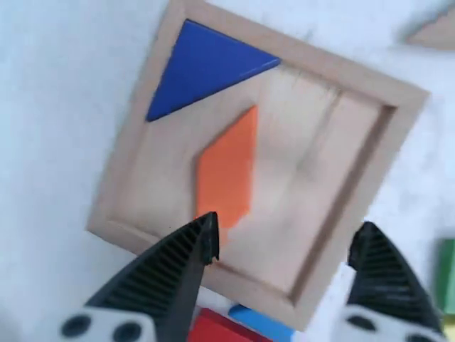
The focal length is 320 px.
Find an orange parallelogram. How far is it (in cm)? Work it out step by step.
Location: (227, 167)
Edges: (195, 171), (252, 176)
Span in the image = sqrt((252 - 195)^2 + (176 - 171)^2) = 57 px
Real span ≈ 2.9 cm
Depth = focal length * real span / span in the image = 320 * 2.9 / 57 = 16.3 cm
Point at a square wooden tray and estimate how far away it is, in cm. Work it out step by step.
Location: (320, 65)
Edges: (130, 104), (365, 212)
Span in the image = sqrt((365 - 130)^2 + (212 - 104)^2) = 259 px
Real span ≈ 13.0 cm
Depth = focal length * real span / span in the image = 320 * 13.0 / 259 = 16.1 cm
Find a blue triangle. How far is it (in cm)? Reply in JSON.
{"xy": [202, 64], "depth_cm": 15.6}
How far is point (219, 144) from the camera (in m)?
0.159
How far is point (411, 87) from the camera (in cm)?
14.6
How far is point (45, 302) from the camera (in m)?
0.194
